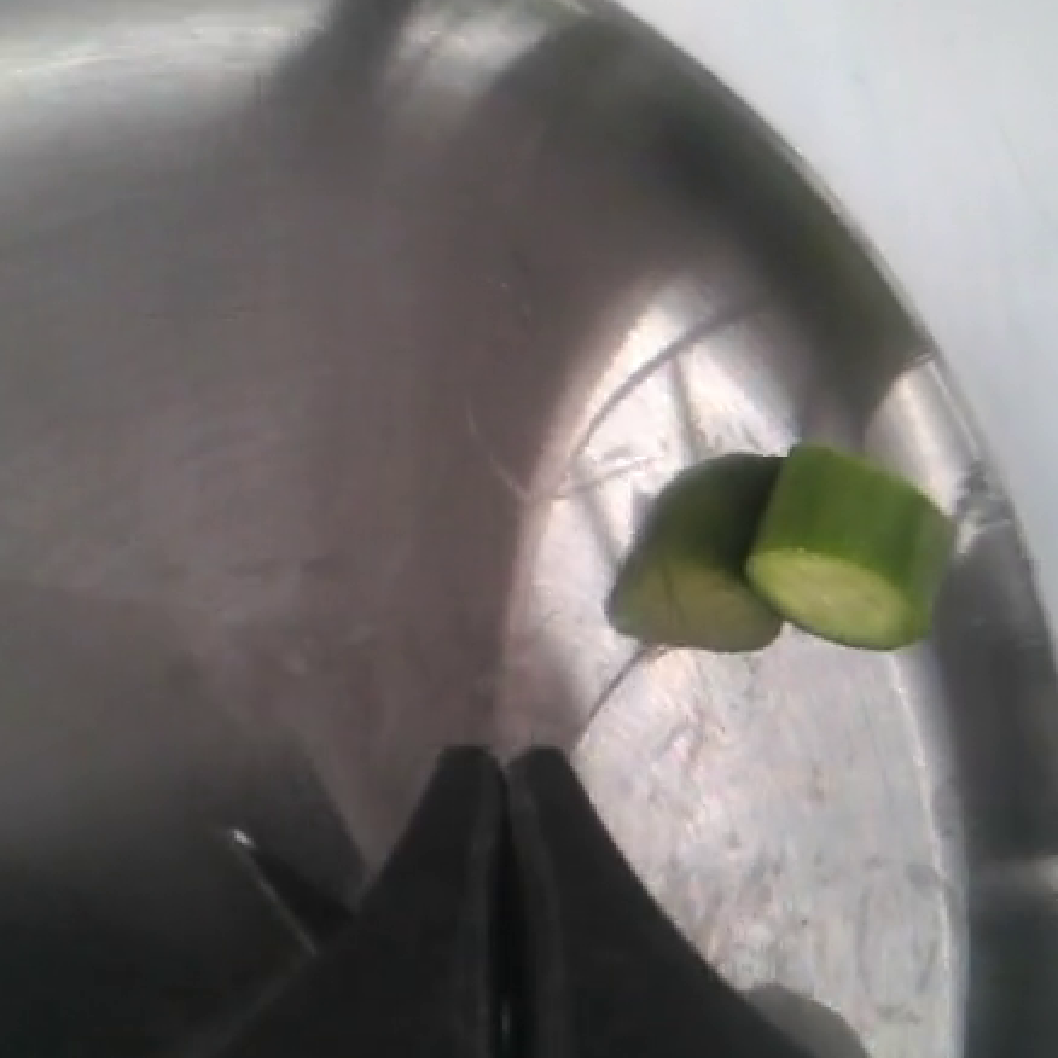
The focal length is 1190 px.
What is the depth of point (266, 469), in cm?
14.4
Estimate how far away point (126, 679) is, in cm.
12.8
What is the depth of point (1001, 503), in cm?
24.0
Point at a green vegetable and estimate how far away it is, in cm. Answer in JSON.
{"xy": [849, 554], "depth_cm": 17.3}
